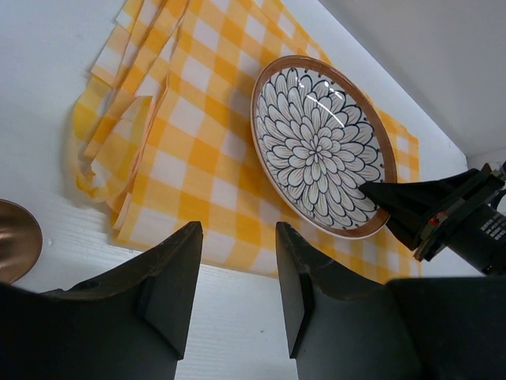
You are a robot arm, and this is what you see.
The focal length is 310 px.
1. To drag the cloth located at (160, 146) toward the centre of the photo, which way should it be pulled, right or left?
a. left b. right
b. right
2. To slip past the cloth located at (160, 146) without contact, should the gripper travel along the right or left part of the frame?
a. right b. left
a. right
